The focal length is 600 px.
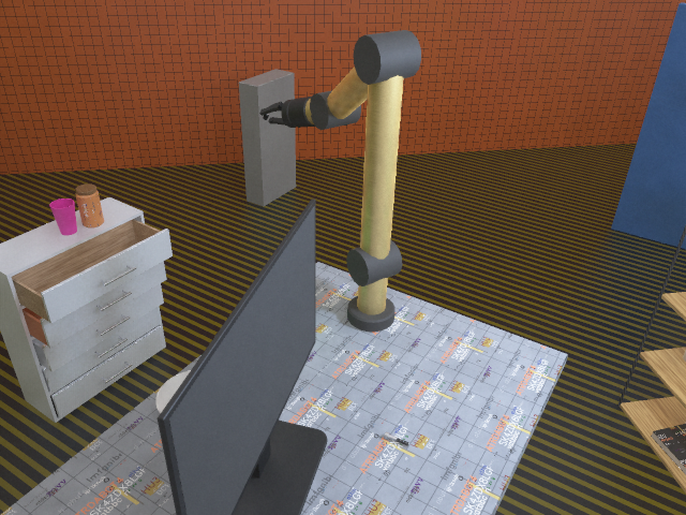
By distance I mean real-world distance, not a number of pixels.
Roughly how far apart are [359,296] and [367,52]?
0.565 meters

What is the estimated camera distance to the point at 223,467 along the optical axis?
2.781 ft

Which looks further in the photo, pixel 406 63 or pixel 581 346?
pixel 581 346

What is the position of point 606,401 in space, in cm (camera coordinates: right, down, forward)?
(104.4, 57.2, 239.3)

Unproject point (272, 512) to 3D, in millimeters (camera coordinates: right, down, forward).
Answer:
(-117, 426, 1009)

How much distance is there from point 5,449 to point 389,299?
1.562 m

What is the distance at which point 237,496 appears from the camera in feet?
3.047

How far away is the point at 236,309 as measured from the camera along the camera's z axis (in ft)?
2.658

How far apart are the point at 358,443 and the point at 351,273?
1.323 ft

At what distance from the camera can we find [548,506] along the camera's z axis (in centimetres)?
198.5

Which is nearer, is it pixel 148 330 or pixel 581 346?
pixel 148 330

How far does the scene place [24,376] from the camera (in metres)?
2.203

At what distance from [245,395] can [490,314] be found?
2132mm

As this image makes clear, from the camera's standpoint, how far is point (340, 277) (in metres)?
1.620

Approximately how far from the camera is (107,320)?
2.201 m

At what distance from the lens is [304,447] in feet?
3.688

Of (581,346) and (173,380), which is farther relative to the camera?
(581,346)
